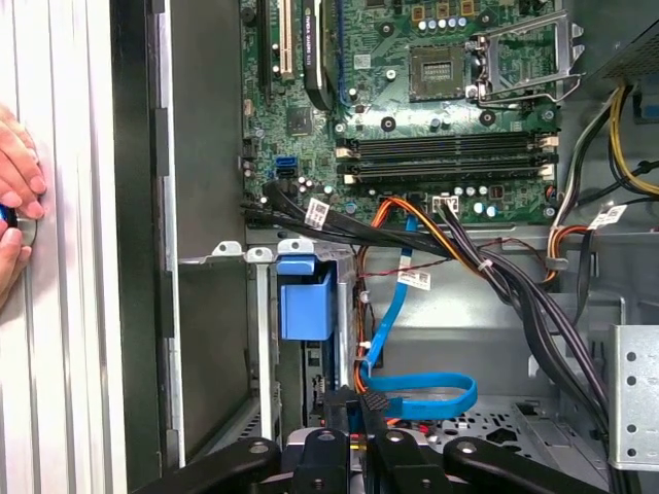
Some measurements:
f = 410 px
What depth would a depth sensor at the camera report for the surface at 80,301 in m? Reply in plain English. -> Approximately 0.394 m.
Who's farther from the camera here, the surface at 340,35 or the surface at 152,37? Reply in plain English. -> The surface at 340,35, by depth.
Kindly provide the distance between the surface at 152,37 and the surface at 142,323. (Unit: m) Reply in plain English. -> approx 0.134 m
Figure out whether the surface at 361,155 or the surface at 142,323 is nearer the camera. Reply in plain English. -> the surface at 142,323
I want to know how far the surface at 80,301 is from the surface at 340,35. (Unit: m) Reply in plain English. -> They're about 0.339 m apart.
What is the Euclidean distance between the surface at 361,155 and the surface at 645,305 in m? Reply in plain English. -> They're about 0.205 m apart.
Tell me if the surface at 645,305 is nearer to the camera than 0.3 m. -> yes
